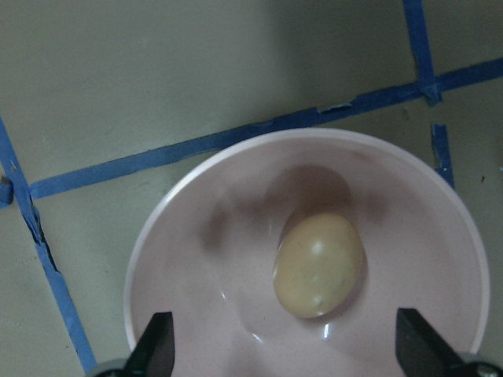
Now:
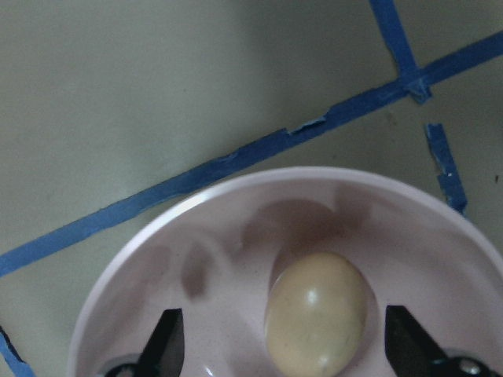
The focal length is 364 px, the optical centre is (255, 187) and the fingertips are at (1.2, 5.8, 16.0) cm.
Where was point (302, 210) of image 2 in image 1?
[319, 175]
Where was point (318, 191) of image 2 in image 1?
[336, 157]
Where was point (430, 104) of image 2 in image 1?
[439, 108]
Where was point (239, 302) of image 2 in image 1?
[253, 247]
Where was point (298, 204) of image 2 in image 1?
[316, 169]
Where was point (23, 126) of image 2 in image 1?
[96, 67]
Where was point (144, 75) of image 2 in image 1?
[206, 41]
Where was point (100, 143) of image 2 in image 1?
[158, 93]
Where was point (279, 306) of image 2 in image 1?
[290, 249]
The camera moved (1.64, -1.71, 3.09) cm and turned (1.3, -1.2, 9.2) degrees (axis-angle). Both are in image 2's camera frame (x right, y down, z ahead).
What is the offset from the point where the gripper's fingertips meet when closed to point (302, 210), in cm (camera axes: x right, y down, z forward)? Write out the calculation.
In image 1: (319, 175)
Lens distortion: small
Without the rotation = (319, 175) rotated by (-1.3, 1.2, -9.2) degrees = (325, 172)
Disparity in y = 172 - 210 = -38 px
Pixels from centre = 172 - 187 = -15 px
Depth = (focal length × move down - pixels from centre × move ahead) / disparity = (364 × (-1.71) - (-15) × 3.09) / (-38) = (-622.44 - (-46.35)) / (-38) = -576.09 / (-38) = 15.2 cm
Right of the camera = (x - centre x) × depth / focal length = (302 - 255) × 15.2 / 364 = 2.0 cm
Down from the camera = (y - centre y) × depth / focal length = (210 - 187) × 15.2 / 364 = 1.0 cm
Offset = (right, down, depth) - fingertips = (2.0, 1.0, 15.2) - (1.2, 5.8, 16.0) = (0.8, -4.8, -0.8) cm
Between the fingers? no
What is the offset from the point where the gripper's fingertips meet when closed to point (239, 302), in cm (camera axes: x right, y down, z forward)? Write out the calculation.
In image 1: (253, 247)
Lens distortion: small
Without the rotation = (253, 247) rotated by (-1.3, 1.2, -9.2) degrees = (271, 254)
Disparity in y = 254 - 302 = -48 px
Pixels from centre = 254 - 187 = 67 px
Depth = (focal length × move down - pixels from centre × move ahead) / disparity = (364 × (-1.71) - 67 × 3.09) / (-48) = (-622.44 - 207.03) / (-48) = -829.47 / (-48) = 17.3 cm
Right of the camera = (x - centre x) × depth / focal length = (239 - 255) × 17.3 / 364 = -0.8 cm
Down from the camera = (y - centre y) × depth / focal length = (302 - 187) × 17.3 / 364 = 5.5 cm
Offset = (right, down, depth) - fingertips = (-0.8, 5.5, 17.3) - (1.2, 5.8, 16.0) = (-2.0, -0.3, 1.3) cm
Between the fingers? maybe
